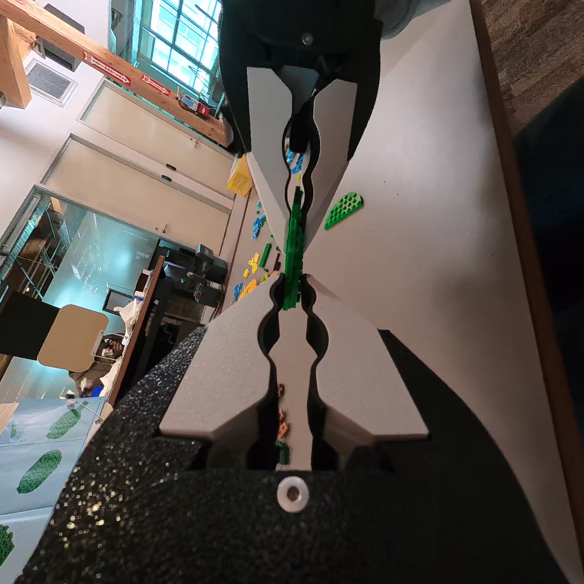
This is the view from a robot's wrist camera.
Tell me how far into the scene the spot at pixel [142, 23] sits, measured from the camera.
Roughly 194.7 in
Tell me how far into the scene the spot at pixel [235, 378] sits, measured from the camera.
Roughly 3.0 in
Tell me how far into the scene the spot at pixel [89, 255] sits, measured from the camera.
Roughly 144.3 in
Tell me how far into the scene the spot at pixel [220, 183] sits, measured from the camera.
Roughly 198.9 in
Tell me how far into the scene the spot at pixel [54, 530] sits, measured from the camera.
Roughly 1.8 in
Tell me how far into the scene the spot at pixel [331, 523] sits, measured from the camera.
Roughly 1.7 in
